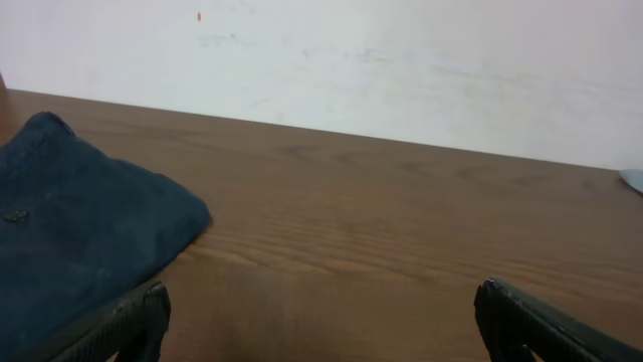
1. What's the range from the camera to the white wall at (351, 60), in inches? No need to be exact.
22 inches
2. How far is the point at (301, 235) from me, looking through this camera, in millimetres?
361 millimetres
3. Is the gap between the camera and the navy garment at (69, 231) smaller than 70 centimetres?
yes
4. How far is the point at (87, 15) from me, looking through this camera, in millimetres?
521 millimetres
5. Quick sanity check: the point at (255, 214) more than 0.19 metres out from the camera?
yes
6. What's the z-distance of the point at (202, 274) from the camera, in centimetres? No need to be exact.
30 centimetres
